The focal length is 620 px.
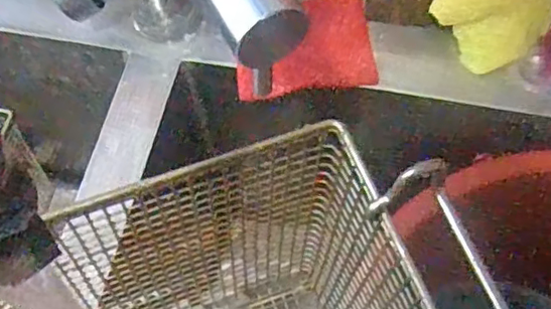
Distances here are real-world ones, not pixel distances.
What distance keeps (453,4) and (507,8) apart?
3.5cm

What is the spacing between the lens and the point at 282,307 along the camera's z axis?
36.6 cm

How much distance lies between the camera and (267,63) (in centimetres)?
44.3

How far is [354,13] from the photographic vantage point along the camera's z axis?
45.9cm

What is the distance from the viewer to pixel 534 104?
437mm

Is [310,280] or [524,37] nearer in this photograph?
[310,280]

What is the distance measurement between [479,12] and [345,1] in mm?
96

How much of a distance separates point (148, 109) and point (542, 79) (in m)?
0.276

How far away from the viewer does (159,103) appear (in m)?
0.443

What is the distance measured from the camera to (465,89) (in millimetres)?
445

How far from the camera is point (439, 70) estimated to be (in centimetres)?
45.1

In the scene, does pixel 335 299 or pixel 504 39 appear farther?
pixel 504 39

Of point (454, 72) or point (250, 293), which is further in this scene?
point (454, 72)

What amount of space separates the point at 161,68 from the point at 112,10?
60 millimetres

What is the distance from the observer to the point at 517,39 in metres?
0.436

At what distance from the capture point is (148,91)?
1.459ft

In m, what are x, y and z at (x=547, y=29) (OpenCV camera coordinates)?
(0.186, -0.085, 0.433)

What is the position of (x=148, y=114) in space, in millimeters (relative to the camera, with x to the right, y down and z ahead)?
(-91, -29, 440)

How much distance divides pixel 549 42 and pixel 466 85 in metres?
0.060

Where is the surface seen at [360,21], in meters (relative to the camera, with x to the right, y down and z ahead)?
(0.061, -0.097, 0.458)

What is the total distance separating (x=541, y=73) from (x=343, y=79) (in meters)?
0.136
